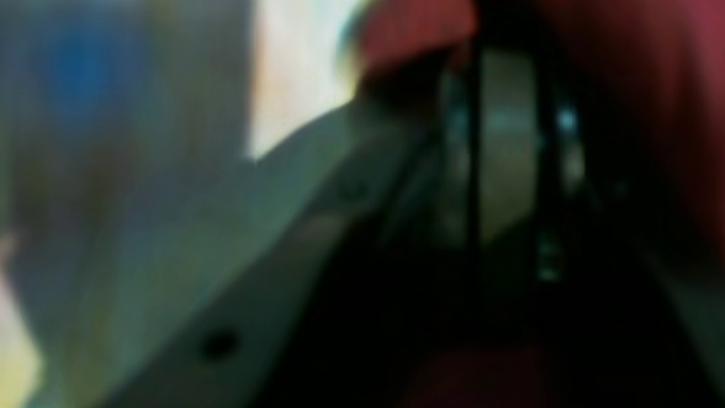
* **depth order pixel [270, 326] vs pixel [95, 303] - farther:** Pixel [95, 303]
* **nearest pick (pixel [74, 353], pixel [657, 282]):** Pixel [657, 282]
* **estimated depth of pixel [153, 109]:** 0.104 meters
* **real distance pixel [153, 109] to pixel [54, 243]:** 0.023 meters
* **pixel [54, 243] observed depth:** 0.107 meters
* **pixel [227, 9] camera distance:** 0.102 meters
